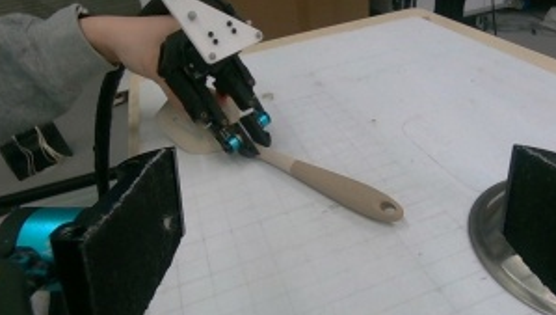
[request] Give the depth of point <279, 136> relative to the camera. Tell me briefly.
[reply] Depth: 45.2 cm.
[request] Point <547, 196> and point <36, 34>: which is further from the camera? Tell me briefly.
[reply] Point <36, 34> is more distant.
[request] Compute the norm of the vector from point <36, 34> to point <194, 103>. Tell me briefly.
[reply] I get 15.8 cm.
